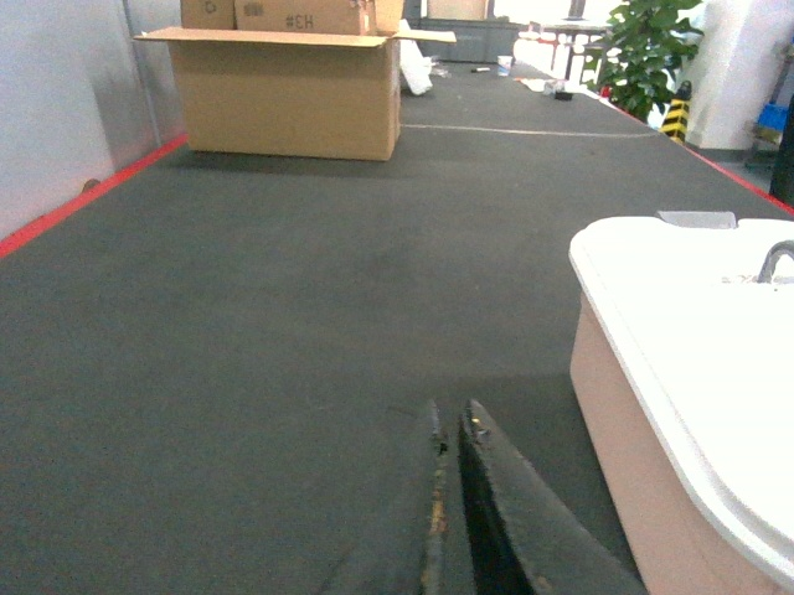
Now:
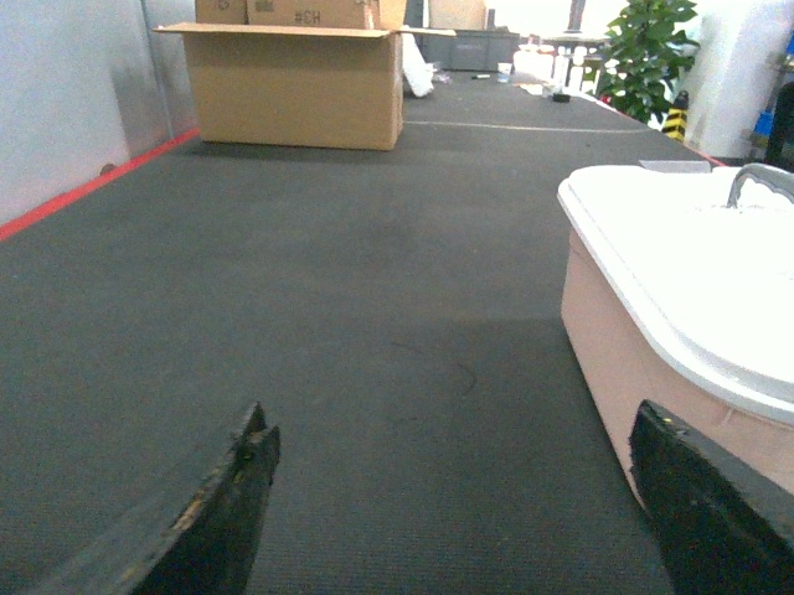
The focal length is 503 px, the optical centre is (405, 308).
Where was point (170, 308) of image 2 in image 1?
[150, 362]
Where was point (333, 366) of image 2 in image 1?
[324, 438]
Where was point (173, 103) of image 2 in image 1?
[159, 110]
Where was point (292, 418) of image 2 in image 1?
[278, 508]
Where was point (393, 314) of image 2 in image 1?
[390, 369]
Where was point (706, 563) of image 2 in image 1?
on the gripper
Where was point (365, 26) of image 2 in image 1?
[360, 31]
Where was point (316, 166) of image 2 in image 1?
[310, 181]
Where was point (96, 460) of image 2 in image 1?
[59, 569]
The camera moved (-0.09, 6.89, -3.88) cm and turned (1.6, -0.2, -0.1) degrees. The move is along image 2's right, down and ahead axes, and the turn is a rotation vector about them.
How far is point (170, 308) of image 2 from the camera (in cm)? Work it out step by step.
Same point in image 1: (150, 362)
Lens distortion: small
Corrected for the turn = (150, 362) rotated by (-1.6, 0.2, 0.1) degrees = (151, 376)
Parallax in y = 376 - 308 = 68 px
Pixels from centre = 376 - 308 = 68 px
Depth = (focal length · move down - pixels from centre · move ahead) / parallax = (503 · 6.89 - 68 · (-3.88)) / 68 = (3465.67 - (-263.84)) / 68 = 3729.51 / 68 = 54.8 cm
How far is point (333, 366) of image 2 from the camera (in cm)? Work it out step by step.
Same point in image 1: (324, 438)
Lens distortion: small
Corrected for the turn = (324, 438) rotated by (-1.6, 0.2, 0.1) degrees = (325, 453)
Parallax in y = 453 - 366 = 87 px
Pixels from centre = 453 - 308 = 145 px
Depth = (focal length · move down - pixels from centre · move ahead) / parallax = (503 · 6.89 - 145 · (-3.88)) / 87 = (3465.67 - (-562.6)) / 87 = 4028.27 / 87 = 46.3 cm
